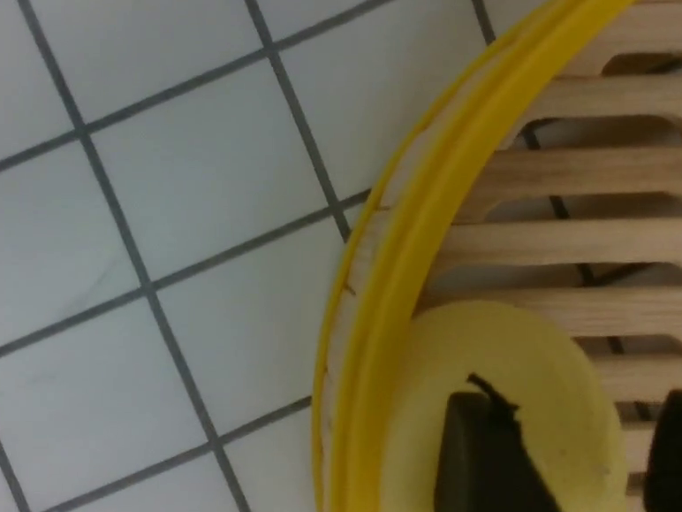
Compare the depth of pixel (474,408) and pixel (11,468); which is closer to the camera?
pixel (474,408)

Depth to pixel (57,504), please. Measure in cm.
18.3 cm

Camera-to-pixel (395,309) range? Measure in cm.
12.6 cm

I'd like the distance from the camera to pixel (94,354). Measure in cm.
18.1 cm

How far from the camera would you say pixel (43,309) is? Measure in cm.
17.9 cm

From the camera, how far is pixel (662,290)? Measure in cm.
16.5 cm

